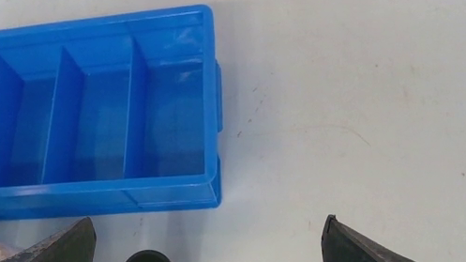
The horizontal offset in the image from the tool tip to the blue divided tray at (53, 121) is 6.4 inches left.
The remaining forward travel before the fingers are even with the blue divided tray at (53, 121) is 9.4 inches.
